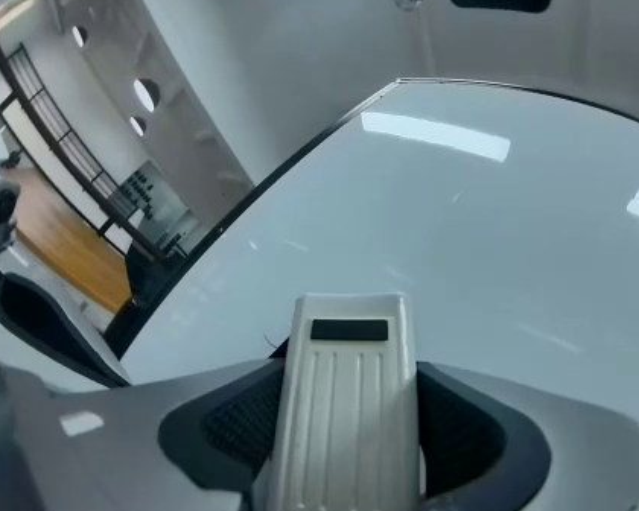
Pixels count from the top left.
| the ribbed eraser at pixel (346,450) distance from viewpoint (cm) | 6.5 |
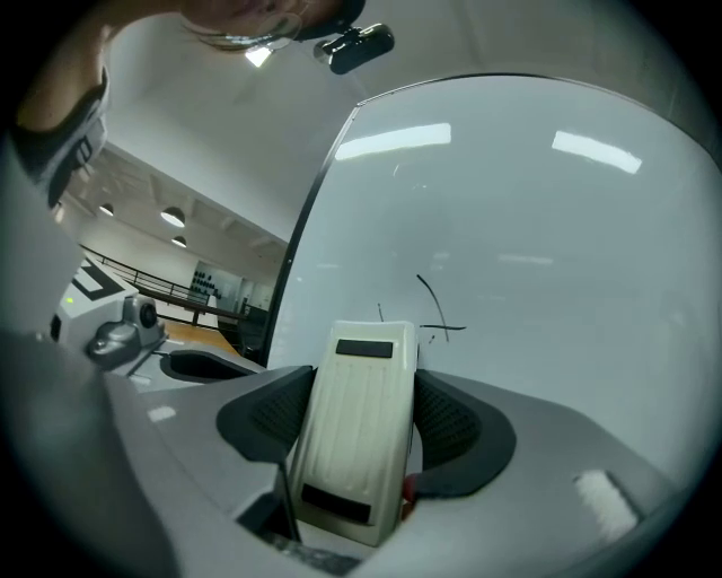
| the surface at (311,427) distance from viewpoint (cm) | 6.7 |
